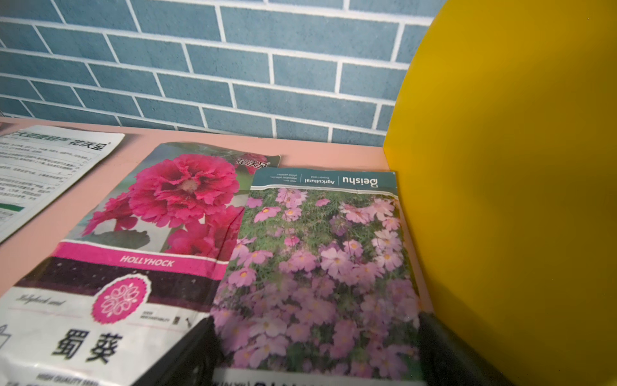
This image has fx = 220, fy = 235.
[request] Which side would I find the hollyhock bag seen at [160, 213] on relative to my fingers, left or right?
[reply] left
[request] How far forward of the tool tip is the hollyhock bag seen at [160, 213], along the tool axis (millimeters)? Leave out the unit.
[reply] 65
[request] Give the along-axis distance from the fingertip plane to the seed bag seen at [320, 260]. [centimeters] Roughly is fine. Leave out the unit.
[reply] 3
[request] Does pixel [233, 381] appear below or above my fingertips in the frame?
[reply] below
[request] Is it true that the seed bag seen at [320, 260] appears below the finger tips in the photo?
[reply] no
